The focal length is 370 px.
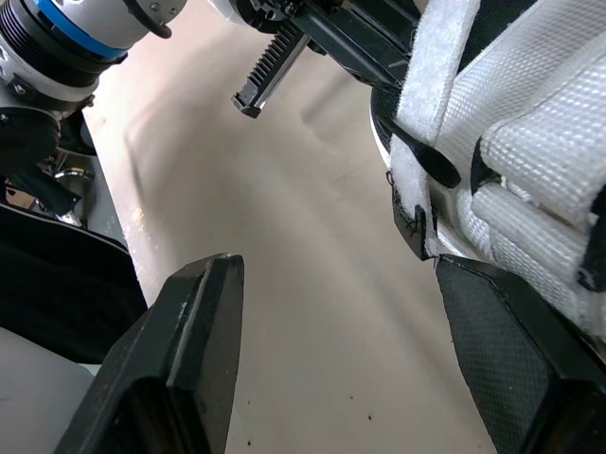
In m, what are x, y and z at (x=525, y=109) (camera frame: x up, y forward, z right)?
(0.023, 0.072, 0.043)

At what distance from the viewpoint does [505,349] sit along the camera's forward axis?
67 millimetres

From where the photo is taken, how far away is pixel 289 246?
0.189 metres

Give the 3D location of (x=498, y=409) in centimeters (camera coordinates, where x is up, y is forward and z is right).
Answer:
(-3.5, 7.0, 3.7)

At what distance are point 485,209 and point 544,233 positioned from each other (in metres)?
0.014

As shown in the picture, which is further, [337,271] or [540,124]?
[337,271]

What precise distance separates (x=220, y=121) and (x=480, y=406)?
0.746 feet

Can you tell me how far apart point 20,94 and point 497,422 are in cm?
25.8

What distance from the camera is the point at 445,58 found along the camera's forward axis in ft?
0.247

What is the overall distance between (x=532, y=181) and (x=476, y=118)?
0.108ft

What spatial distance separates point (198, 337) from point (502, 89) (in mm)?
85

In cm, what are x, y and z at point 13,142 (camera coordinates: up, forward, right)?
(4.9, 20.9, -16.8)

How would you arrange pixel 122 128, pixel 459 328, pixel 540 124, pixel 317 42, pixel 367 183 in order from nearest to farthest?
pixel 540 124 < pixel 459 328 < pixel 317 42 < pixel 367 183 < pixel 122 128

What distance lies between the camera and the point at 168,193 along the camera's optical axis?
0.861 ft

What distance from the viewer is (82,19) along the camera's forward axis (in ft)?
0.592

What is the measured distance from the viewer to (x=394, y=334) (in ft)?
0.484

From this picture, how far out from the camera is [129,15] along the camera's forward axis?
0.184 meters

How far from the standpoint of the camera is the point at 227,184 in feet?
0.747

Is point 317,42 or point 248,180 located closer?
point 317,42

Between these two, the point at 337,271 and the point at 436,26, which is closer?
the point at 436,26

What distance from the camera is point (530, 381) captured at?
0.198 ft

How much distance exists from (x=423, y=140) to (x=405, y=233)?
0.029 metres

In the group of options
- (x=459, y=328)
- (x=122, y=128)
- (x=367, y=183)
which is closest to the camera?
(x=459, y=328)
